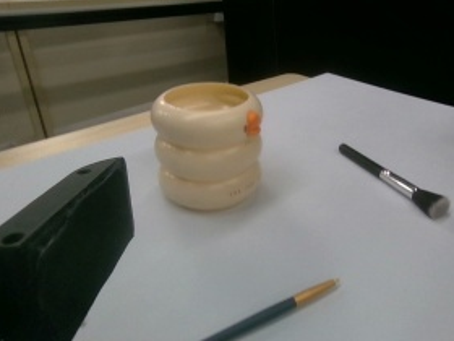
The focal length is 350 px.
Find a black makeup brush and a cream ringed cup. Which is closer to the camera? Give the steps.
Black makeup brush: at (393, 179), depth ≈ 37.0 cm
Cream ringed cup: at (206, 145), depth ≈ 29.4 cm
Comparison: 29.4 < 37.0
Answer: cream ringed cup
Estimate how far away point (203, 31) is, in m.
1.82
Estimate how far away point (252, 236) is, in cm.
30.1
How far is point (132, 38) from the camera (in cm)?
155.3
